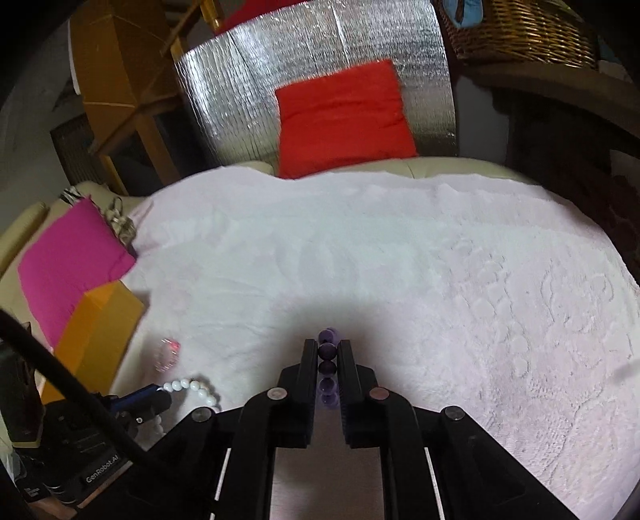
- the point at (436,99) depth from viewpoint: 59.1 cm
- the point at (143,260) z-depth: 50.2 cm
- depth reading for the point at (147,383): 21.5 cm
